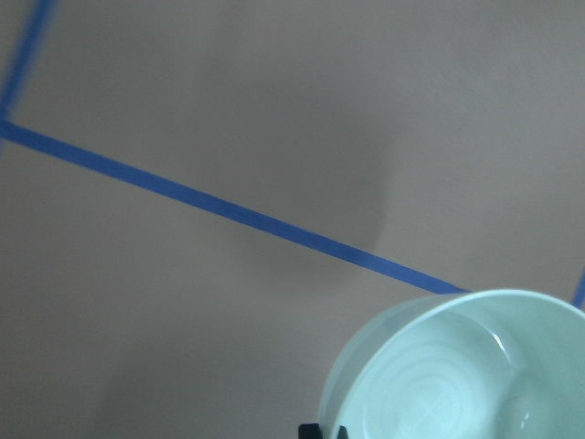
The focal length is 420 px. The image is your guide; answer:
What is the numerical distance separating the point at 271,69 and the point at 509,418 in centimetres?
22.4

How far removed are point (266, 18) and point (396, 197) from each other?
0.446 ft

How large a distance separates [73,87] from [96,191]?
6.0 cm

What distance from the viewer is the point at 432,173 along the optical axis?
27.9 cm

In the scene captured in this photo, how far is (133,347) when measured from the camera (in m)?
0.262

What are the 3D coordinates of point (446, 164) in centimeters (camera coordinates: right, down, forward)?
(10.2, -3.8, 28.0)

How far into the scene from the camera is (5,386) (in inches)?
9.95

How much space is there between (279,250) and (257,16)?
5.56 inches

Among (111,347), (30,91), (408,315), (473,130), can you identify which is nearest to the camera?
(408,315)

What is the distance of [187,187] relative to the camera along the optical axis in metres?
0.256

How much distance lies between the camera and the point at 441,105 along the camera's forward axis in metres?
0.275

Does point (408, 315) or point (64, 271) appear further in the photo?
point (64, 271)

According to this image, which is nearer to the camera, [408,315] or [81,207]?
[408,315]

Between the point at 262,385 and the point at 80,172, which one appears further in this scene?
the point at 262,385

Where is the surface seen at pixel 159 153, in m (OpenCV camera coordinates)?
(-0.079, -0.040, 0.251)

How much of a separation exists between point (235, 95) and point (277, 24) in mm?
49

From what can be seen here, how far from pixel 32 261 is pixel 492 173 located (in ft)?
0.965

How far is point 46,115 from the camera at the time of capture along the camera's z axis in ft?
0.786

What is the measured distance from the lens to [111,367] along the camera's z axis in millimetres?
261

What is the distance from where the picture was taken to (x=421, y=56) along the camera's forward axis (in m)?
0.269

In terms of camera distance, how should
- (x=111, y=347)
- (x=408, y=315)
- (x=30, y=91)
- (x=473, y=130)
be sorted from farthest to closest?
(x=473, y=130), (x=111, y=347), (x=30, y=91), (x=408, y=315)

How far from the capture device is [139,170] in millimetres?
251

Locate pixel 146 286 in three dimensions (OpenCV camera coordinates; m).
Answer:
(-0.089, 0.040, 0.259)
